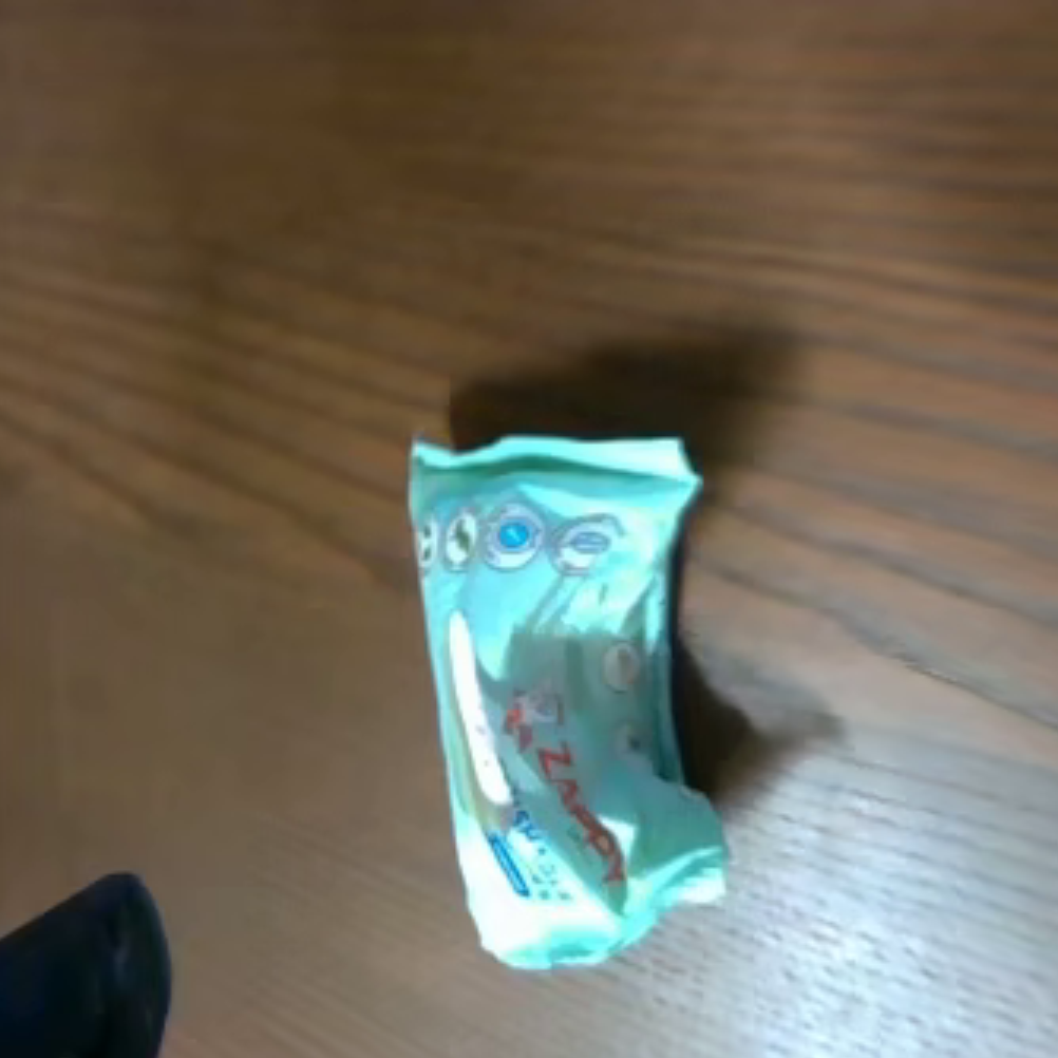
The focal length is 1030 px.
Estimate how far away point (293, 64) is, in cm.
25.7
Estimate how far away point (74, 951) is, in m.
0.08
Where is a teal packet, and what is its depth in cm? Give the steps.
Location: (593, 850)
Edges: (550, 438), (587, 960)
Span in the image = √((587 - 550)² + (960 - 438)²) = 523 px
Real span ≈ 10.5 cm
Depth = focal length · real span / span in the image = 1030 · 10.5 / 523 = 20.7 cm
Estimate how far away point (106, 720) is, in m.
0.32
